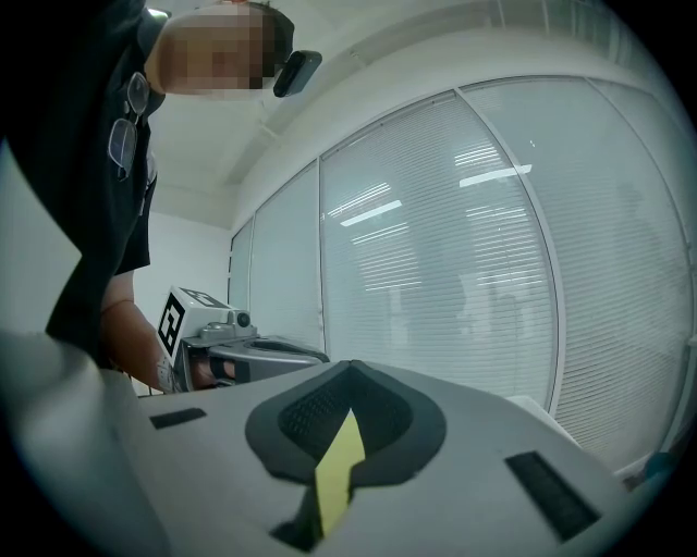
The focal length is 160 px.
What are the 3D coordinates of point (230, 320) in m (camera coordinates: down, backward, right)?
(0.047, -0.161, -0.136)

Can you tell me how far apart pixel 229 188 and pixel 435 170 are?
3.063 m

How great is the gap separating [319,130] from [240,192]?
6.073 feet

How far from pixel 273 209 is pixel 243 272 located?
0.840 meters

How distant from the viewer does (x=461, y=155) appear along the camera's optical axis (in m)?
0.553

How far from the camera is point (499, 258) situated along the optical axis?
47.7 centimetres

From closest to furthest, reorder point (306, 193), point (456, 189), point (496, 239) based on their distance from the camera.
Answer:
1. point (496, 239)
2. point (456, 189)
3. point (306, 193)

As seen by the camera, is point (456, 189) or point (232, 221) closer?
point (456, 189)

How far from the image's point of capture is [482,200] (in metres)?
0.511

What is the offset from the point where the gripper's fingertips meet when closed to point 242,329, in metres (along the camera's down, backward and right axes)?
(0.005, -0.060, -0.117)

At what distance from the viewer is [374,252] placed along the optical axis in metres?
0.790

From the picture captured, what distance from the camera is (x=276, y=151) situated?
5.292 ft

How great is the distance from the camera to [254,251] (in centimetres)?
156.4

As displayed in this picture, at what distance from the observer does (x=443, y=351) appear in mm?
570

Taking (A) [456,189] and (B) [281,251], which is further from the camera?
(B) [281,251]

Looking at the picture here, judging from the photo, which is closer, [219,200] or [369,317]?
[369,317]

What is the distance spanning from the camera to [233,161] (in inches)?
69.74

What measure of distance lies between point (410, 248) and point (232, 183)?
10.332ft

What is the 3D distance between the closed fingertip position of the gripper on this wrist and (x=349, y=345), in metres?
0.777

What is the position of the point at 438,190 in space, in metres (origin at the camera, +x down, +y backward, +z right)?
(-0.388, -0.622, 0.391)

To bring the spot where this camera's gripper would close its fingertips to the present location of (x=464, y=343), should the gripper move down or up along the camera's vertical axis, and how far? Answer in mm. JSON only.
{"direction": "down", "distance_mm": 193}

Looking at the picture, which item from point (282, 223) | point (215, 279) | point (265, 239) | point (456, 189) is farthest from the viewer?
point (215, 279)

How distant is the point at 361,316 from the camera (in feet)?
2.630

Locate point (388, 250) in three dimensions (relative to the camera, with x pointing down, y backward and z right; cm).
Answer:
(-13.2, -74.9, 18.1)

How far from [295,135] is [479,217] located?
1.915 m

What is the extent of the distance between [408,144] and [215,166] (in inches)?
110.21

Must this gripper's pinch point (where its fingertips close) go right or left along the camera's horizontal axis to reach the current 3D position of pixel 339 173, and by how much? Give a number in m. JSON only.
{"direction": "left", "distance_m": 0.060}
